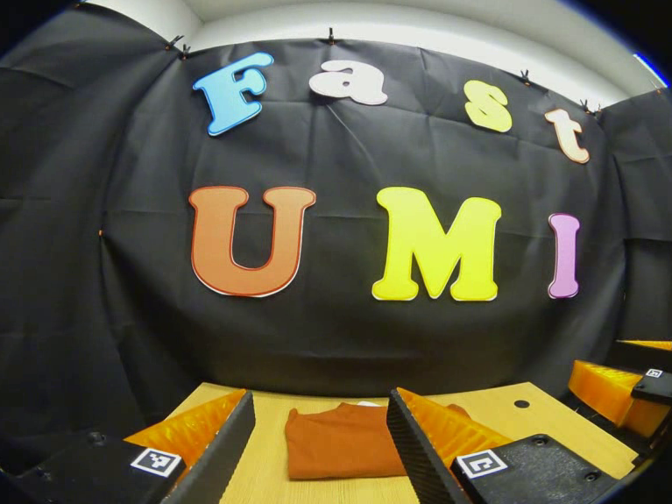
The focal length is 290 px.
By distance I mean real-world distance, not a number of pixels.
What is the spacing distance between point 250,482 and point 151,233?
717mm

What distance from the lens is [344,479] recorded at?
0.351 meters

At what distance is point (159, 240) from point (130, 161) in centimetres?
32.6

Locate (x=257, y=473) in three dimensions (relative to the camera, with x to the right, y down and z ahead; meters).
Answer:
(-0.143, 0.451, 0.340)

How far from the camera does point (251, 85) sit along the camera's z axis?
2.363 ft

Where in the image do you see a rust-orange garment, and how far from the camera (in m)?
(340, 442), 0.483 m

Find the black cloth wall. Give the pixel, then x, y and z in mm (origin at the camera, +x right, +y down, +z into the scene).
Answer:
(331,326), at (-11, 215, 689)

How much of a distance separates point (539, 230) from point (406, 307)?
550 millimetres

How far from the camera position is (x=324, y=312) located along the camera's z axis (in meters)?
0.686

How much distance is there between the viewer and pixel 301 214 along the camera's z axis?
0.709 m

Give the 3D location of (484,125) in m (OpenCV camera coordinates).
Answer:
(0.505, -0.504, 0.772)

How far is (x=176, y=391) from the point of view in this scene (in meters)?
0.660

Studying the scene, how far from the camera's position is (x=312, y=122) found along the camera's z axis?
735mm

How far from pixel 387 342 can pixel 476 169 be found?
638mm

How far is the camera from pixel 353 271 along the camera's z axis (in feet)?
2.292

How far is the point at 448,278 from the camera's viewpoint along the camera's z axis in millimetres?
706
